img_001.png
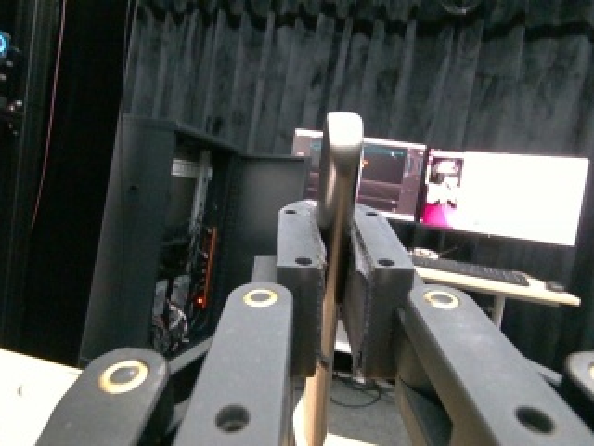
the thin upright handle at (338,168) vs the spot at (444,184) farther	the spot at (444,184)
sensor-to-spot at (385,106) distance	204 cm
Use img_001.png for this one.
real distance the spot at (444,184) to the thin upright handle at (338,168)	179 cm
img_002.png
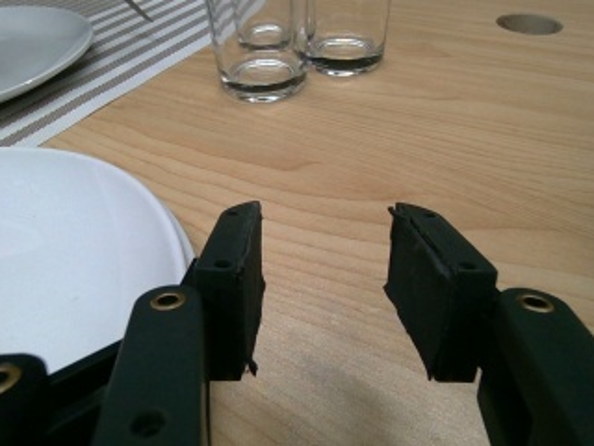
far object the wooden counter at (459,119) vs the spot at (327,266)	the wooden counter at (459,119)
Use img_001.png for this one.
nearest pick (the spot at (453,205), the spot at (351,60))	the spot at (453,205)
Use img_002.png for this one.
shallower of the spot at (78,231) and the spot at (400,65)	the spot at (78,231)
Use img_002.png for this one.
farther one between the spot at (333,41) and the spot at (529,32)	the spot at (529,32)
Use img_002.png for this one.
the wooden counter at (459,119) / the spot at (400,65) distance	8 cm
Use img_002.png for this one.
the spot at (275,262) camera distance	16 cm
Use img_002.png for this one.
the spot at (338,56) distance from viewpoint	26 cm
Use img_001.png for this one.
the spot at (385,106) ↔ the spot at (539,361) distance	143 cm
